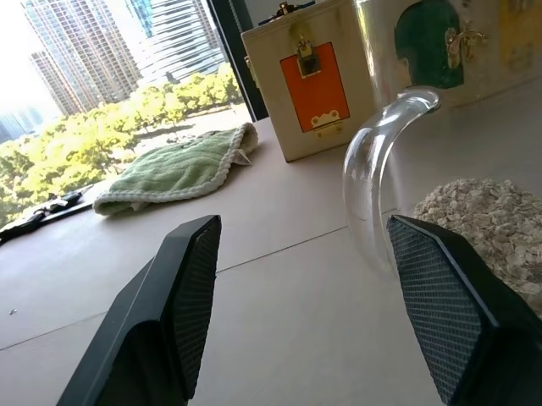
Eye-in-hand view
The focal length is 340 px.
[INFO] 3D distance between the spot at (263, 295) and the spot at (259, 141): 30.5 centimeters
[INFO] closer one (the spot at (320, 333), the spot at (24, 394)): The spot at (320, 333)
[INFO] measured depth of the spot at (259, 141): 45.7 centimeters
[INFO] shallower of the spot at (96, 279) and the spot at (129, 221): The spot at (96, 279)
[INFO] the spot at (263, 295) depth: 18.5 centimeters
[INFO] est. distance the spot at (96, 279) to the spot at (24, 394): 9.7 centimeters
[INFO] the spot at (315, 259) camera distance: 19.8 centimeters
